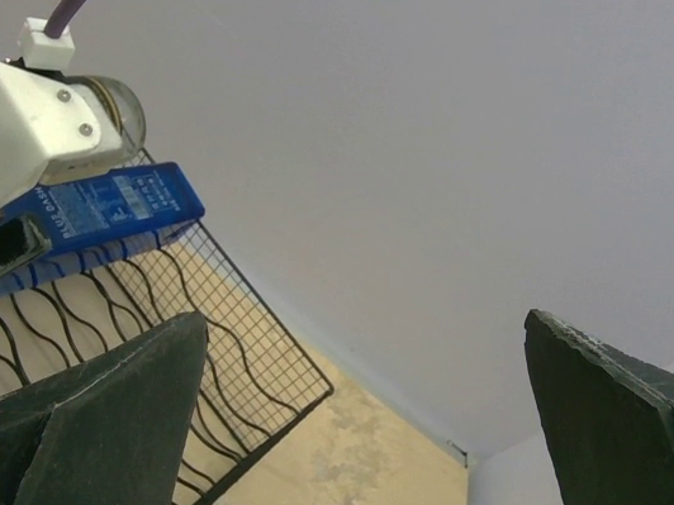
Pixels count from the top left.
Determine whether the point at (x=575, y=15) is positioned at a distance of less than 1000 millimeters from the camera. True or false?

True

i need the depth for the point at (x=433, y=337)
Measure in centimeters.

73 centimeters

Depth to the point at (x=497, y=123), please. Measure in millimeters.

576 millimeters

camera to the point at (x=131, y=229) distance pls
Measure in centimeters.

45 centimeters

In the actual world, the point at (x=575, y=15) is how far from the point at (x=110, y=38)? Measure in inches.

20 inches

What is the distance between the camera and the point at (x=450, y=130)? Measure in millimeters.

591 millimeters

